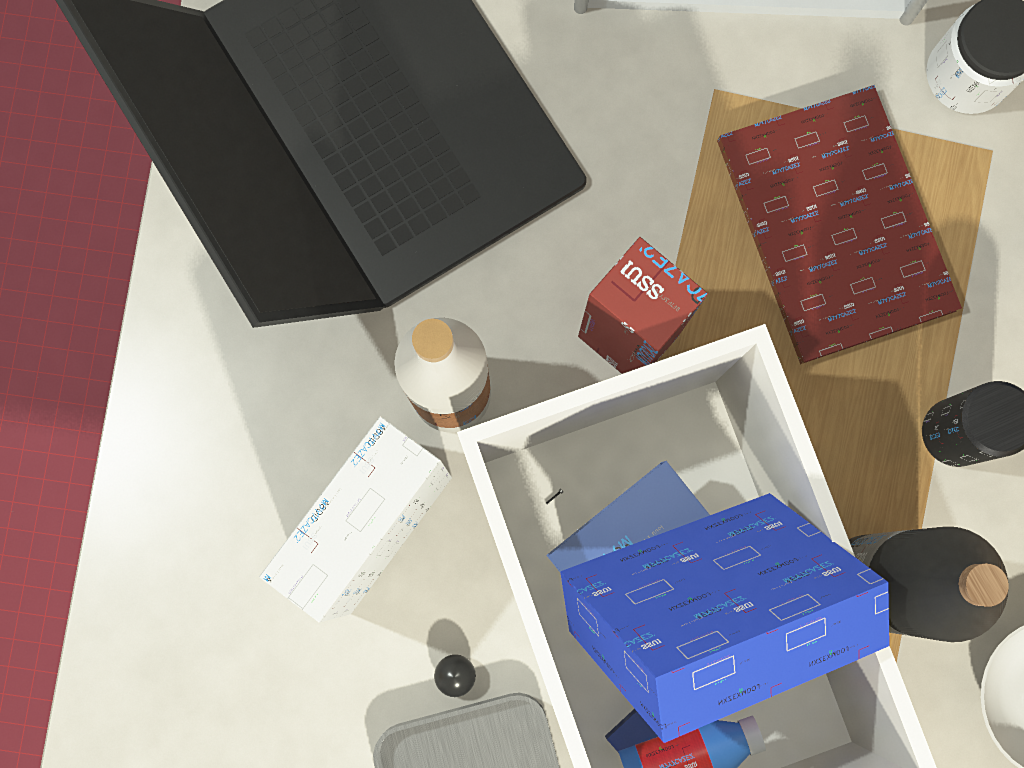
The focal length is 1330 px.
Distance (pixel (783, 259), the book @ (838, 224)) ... 0.2 feet
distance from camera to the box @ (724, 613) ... 3.2 feet
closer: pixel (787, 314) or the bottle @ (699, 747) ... The bottle @ (699, 747)
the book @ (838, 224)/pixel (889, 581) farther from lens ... The book @ (838, 224)
